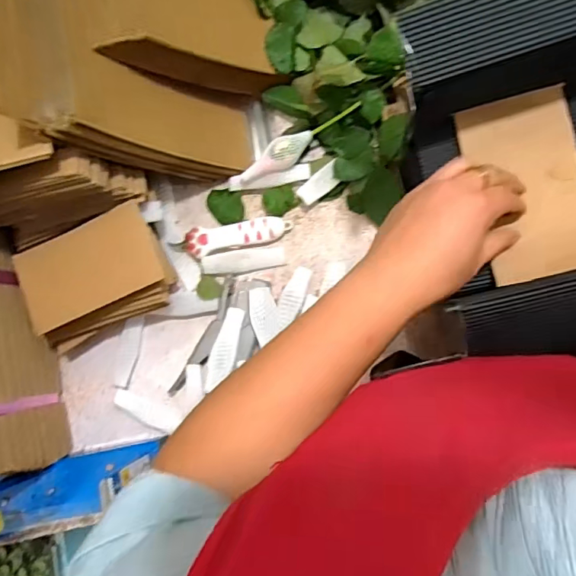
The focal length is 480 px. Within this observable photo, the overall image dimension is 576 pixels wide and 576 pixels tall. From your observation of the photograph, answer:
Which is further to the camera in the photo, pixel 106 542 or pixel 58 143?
pixel 58 143

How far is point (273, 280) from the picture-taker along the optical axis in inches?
20.66

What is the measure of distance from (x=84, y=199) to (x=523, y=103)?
0.38 meters

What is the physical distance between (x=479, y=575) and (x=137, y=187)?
0.43 m

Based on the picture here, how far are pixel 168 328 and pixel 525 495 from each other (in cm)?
45.7

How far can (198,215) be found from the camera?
565mm

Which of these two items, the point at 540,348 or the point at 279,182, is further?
the point at 279,182

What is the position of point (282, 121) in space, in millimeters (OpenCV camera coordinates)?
(-6, -186, 540)

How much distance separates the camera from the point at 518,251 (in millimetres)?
361

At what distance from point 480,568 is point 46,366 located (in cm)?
52.7

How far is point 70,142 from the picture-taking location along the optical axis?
0.39 m

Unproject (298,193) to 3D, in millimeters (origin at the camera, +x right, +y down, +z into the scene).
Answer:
(11, -100, 512)

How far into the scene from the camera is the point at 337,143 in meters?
0.50

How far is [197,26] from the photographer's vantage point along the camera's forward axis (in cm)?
45.4

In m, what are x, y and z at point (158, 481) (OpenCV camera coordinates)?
(-0.072, 0.107, 0.267)

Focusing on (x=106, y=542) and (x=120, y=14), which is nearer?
(x=106, y=542)

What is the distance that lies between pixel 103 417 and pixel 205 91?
1.232ft

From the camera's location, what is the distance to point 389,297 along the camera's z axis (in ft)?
0.99

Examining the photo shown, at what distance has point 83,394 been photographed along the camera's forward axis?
55.9cm

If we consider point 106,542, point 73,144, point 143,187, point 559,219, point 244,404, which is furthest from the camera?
point 143,187

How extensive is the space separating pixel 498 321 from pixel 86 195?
369 millimetres

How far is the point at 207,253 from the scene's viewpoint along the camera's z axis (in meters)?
0.53

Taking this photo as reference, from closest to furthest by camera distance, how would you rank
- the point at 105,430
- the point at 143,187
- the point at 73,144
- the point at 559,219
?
the point at 559,219
the point at 73,144
the point at 143,187
the point at 105,430
